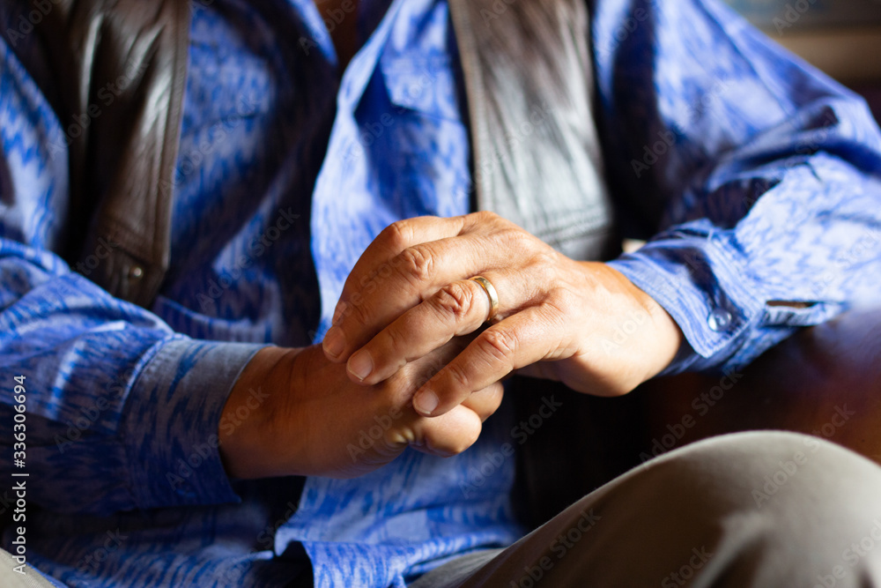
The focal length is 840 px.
What's the range from the camera to the shirt cuff seen at (181, 423)?
[a] 173 mm
[b] 292 mm
[c] 493 mm
[d] 103 mm

c

